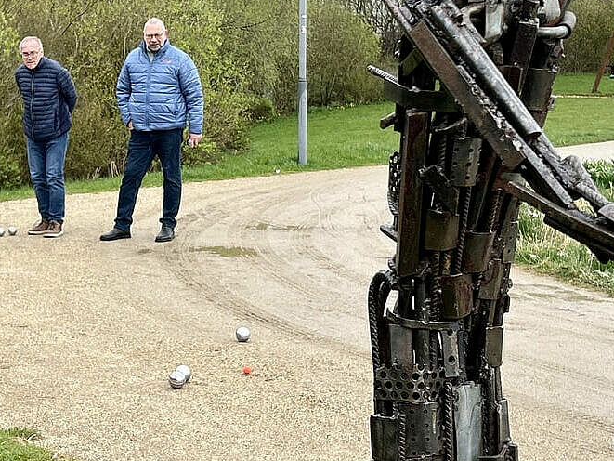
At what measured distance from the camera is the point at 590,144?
1971cm

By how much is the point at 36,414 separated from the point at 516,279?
4.84m

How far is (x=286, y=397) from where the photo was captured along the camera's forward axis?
6344 mm

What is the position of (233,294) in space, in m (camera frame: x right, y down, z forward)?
(-0.60, 0.51, 8.76)

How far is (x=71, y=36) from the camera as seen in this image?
16.2 meters

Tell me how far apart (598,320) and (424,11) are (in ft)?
19.3

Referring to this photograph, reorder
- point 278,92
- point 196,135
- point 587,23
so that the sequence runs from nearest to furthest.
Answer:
point 196,135 < point 278,92 < point 587,23

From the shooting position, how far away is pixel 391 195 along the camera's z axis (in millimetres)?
3010

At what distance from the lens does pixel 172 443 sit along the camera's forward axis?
5.59 meters

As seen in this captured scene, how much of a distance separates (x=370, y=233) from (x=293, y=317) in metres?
3.55

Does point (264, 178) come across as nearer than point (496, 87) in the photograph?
No

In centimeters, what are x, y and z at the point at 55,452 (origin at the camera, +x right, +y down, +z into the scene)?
(-125, 109, 540)

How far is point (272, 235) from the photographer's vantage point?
37.4ft

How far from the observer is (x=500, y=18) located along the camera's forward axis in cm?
266

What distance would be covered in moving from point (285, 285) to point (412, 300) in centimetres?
625

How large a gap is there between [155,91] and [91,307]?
2.91m

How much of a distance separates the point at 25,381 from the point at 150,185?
354 inches

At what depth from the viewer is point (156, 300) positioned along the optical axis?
8492mm

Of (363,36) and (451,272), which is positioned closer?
(451,272)

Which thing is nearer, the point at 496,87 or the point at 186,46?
the point at 496,87

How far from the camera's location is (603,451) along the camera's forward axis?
5.57 m

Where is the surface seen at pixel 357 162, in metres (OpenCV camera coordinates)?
(0.85, -1.18, 18.55)

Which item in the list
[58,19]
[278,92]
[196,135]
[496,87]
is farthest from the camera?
[278,92]
